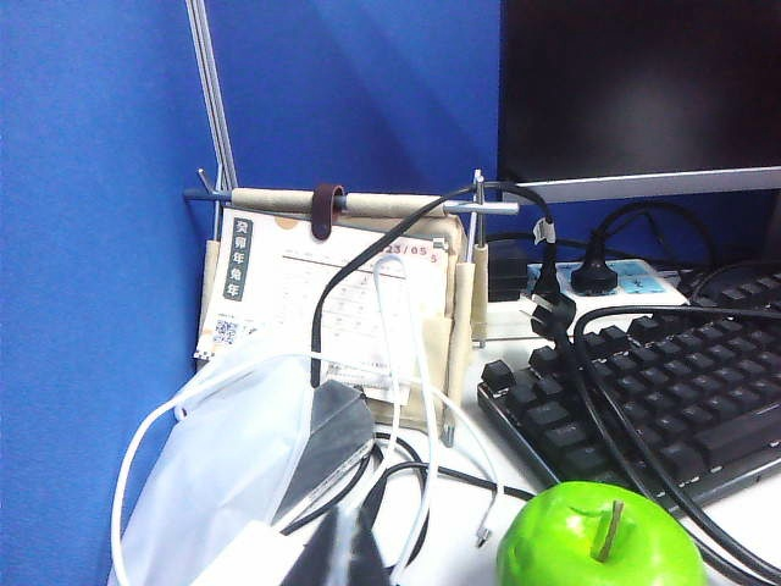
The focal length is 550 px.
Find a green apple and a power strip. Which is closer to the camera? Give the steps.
Green apple: at (583, 534), depth: about 21.7 cm
Power strip: at (641, 286), depth: about 48.9 cm
Comparison: 21.7 < 48.9
Answer: green apple
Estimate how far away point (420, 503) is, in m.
0.318
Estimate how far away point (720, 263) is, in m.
0.565
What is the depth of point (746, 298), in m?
0.426
